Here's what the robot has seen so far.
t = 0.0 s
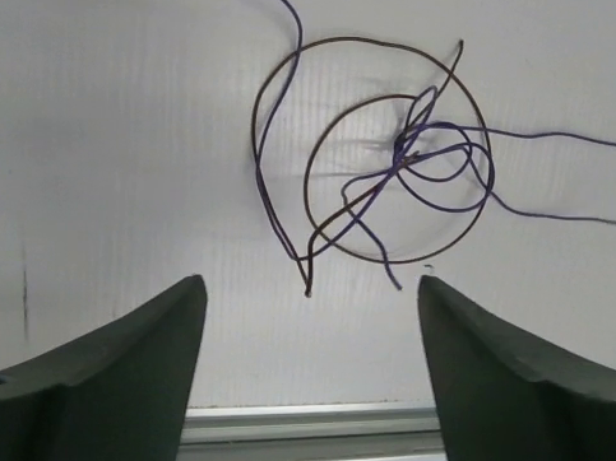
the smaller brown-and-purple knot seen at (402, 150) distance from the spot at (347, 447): 189 millimeters
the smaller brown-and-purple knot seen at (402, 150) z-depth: 268 millimeters
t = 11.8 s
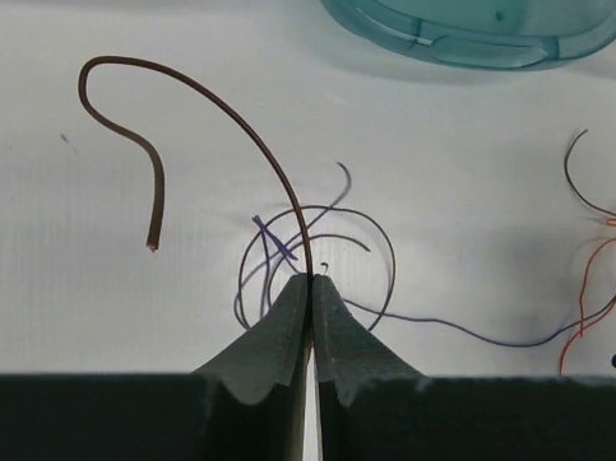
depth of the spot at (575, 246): 426 millimeters
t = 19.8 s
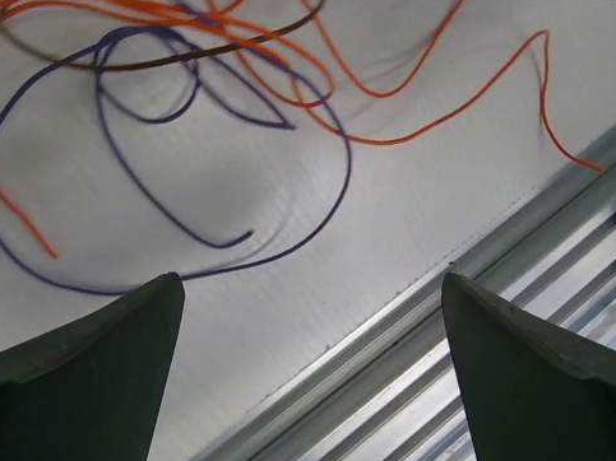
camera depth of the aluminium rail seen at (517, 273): 282 millimeters
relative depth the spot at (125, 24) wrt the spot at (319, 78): -32 millimeters
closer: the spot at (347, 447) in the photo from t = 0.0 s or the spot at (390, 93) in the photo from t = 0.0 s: the spot at (390, 93) in the photo from t = 0.0 s
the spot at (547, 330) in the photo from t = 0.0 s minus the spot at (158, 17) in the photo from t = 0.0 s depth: 102 millimeters
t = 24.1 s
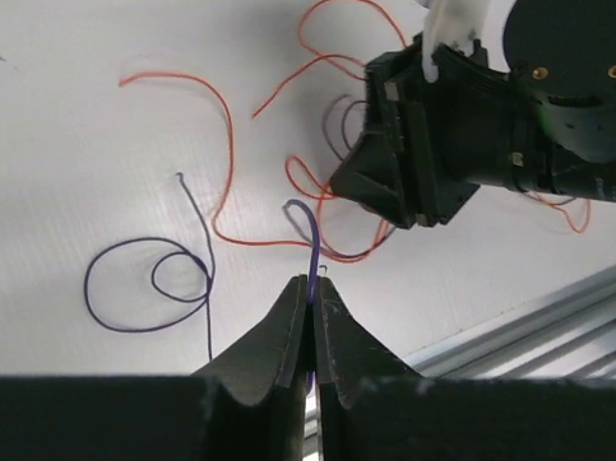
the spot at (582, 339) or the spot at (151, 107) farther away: the spot at (582, 339)
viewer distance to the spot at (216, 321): 342 millimeters
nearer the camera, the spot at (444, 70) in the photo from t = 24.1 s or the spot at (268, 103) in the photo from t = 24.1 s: the spot at (444, 70) in the photo from t = 24.1 s
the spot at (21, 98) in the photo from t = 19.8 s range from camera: 172 millimeters
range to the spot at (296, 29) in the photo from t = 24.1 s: 358 millimeters
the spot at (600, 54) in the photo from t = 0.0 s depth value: 279 millimeters
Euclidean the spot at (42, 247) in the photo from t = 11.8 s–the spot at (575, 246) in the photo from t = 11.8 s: 416 millimeters
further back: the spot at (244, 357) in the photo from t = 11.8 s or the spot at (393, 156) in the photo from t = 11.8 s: the spot at (393, 156) in the photo from t = 11.8 s
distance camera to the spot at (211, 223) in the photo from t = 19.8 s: 208 millimeters
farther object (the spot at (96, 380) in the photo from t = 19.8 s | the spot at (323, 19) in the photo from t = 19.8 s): the spot at (323, 19) in the photo from t = 19.8 s
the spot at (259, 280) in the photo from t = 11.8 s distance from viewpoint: 360 millimeters
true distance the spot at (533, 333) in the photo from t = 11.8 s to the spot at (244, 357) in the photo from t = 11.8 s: 391 millimeters
